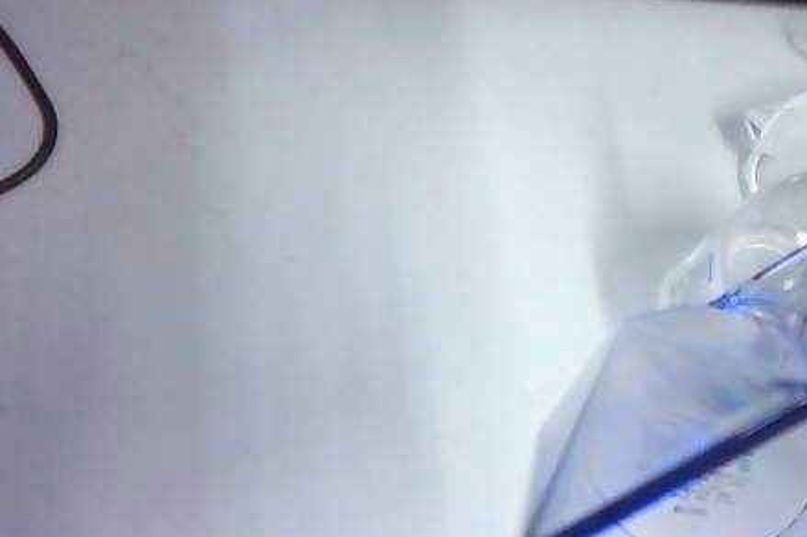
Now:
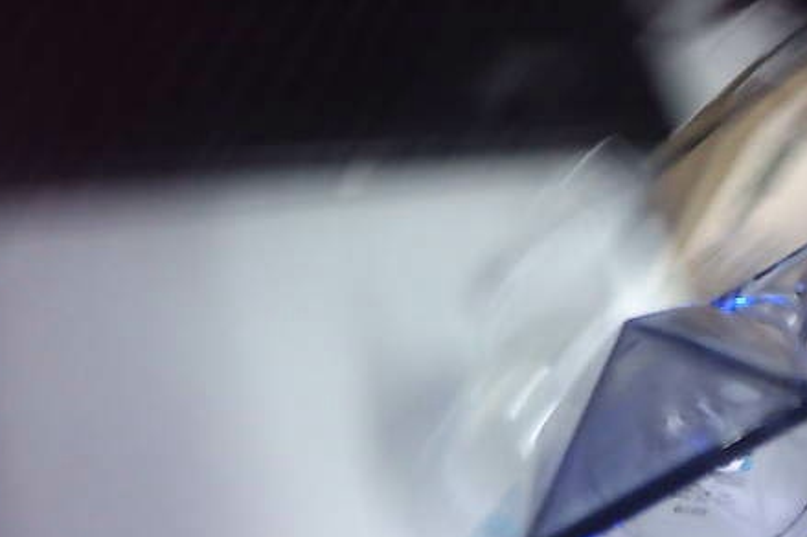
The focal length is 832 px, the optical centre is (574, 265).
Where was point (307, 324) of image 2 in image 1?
[545, 125]
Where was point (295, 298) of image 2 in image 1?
[534, 94]
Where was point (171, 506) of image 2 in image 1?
[391, 288]
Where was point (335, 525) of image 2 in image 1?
[553, 344]
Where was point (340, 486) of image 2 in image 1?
[562, 305]
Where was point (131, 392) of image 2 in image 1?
[361, 161]
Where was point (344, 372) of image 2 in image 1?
[578, 184]
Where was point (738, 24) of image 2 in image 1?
out of view
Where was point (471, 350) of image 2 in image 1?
[716, 187]
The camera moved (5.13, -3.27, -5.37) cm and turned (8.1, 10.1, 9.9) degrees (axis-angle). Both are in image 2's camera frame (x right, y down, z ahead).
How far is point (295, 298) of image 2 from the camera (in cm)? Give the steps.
Same point in image 1: (534, 94)
Lens distortion: small
With the camera's turn undone = (534, 94) rotated by (-8.1, -10.1, -9.9) degrees = (368, 233)
Shift in x = 368 − 295 = 73 px
Pixels from centre = 368 − 574 = -206 px
Depth = (focal length × move right − pixels from centre × move ahead) / shift = (832 × 5.13 − (-206) × (-5.37)) / 73 = (4268.16 − 1106.22) / 73 = 3161.94 / 73 = 43.3 cm
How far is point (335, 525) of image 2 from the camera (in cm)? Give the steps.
Same point in image 1: (553, 344)
Lens distortion: small
With the camera's turn undone = (553, 344) rotated by (-8.1, -10.1, -9.9) degrees = (427, 483)
Shift in x = 427 − 335 = 92 px
Pixels from centre = 427 − 574 = -147 px
Depth = (focal length × move right − pixels from centre × move ahead) / shift = (832 × 5.13 − (-147) × (-5.37)) / 92 = (4268.16 − 789.39) / 92 = 3478.77 / 92 = 37.8 cm
